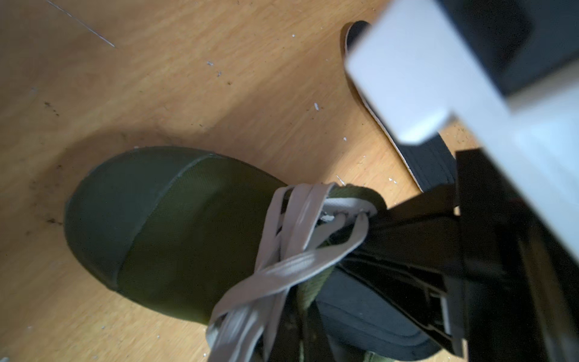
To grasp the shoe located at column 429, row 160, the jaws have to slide right.
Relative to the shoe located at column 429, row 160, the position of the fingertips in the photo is lower.
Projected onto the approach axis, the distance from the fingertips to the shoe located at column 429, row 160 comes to 18 cm.
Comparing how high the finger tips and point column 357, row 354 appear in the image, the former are higher.
